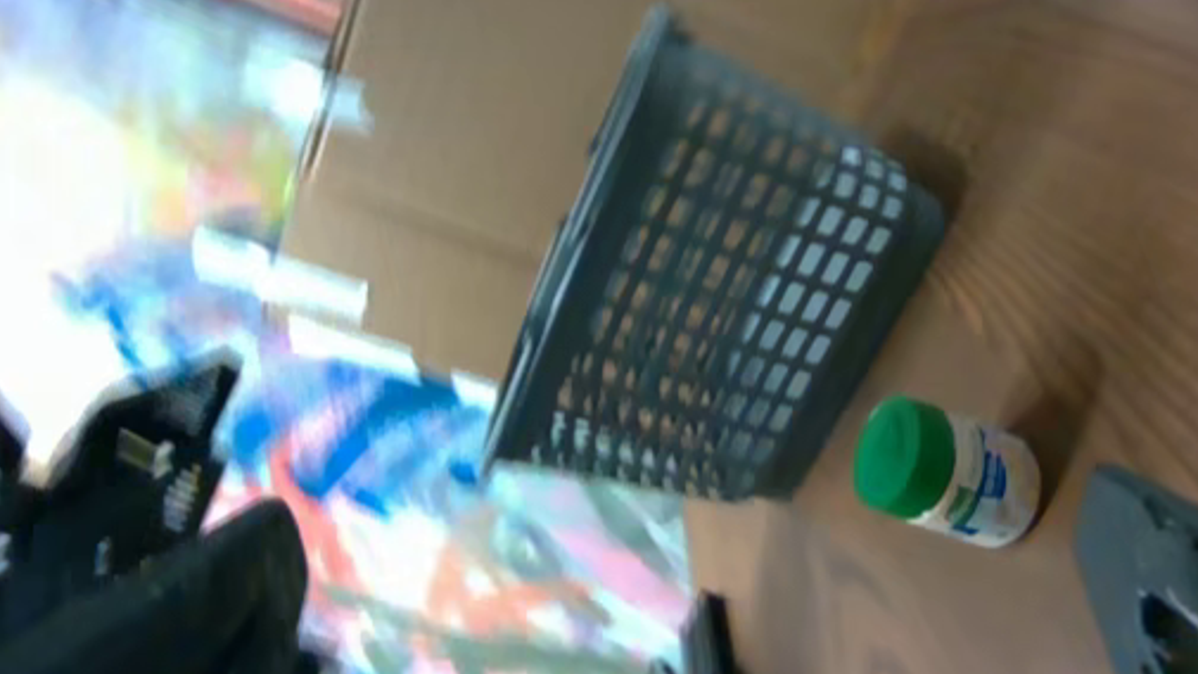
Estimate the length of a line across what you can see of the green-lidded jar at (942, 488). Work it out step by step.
Real size: about 6.1 cm
Opposite edges: (929, 529), (966, 421)
Size in the image = sqrt((966 - 929)^2 + (529 - 421)^2) = 114 px
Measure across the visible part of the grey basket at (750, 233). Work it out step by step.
Real size: about 35.0 cm
Opposite edges: (644, 485), (801, 105)
Size in the image = sqrt((801 - 644)^2 + (485 - 105)^2) = 411 px
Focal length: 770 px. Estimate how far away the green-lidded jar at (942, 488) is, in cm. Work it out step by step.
Depth = focal length * real size / size in the image = 770 * 6.1 / 114 = 41.2 cm
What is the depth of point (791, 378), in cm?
65.0
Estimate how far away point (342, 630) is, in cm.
121.6
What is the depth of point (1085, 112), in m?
0.503
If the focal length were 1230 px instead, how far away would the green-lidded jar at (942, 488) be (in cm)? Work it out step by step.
Depth = focal length * real size / size in the image = 1230 * 6.1 / 114 = 65.8 cm
